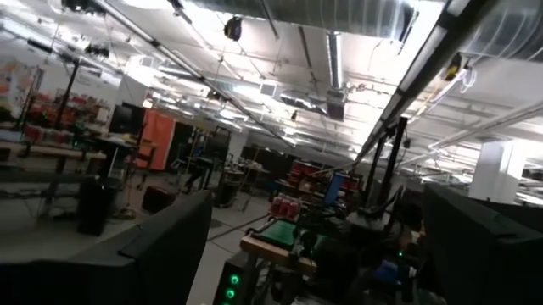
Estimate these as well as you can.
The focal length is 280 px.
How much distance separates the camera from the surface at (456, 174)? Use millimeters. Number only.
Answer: 5053
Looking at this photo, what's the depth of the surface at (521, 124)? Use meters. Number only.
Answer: 3.831
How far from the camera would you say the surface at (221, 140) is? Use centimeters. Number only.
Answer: 604.0
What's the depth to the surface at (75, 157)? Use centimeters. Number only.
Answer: 318.1
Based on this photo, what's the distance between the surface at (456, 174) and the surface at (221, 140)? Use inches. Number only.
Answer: 184.0
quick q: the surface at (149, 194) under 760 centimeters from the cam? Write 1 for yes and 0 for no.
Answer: 1
